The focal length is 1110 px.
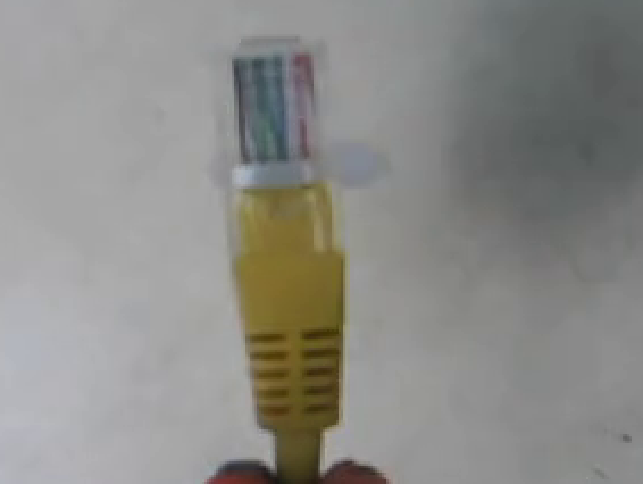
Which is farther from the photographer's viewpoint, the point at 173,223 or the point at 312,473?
the point at 173,223

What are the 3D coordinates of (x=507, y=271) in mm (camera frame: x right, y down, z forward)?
(28, 5, 172)

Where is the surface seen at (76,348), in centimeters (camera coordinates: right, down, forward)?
(-3.7, 1.6, 17.0)

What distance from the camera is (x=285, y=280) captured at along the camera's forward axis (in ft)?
0.348

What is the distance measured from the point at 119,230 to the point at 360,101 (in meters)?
0.041

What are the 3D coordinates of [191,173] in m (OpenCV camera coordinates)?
(-0.019, -0.010, 0.166)

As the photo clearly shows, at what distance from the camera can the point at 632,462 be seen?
0.179m

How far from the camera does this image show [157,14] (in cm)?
16.1

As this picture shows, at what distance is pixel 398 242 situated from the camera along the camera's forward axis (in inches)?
6.69

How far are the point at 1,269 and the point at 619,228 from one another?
0.094 metres

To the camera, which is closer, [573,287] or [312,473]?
[312,473]

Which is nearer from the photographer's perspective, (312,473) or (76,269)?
(312,473)

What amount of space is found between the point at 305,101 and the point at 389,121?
0.064 metres

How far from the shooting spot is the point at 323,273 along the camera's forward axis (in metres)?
0.106

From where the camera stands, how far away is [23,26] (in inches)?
6.30

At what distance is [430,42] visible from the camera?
16.4 centimetres

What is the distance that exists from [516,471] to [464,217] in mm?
42

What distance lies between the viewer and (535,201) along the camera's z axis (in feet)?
0.558

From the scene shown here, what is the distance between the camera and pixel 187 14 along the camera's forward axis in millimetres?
161

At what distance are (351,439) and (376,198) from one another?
38 mm

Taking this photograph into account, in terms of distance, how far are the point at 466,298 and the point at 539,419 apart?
0.075 feet
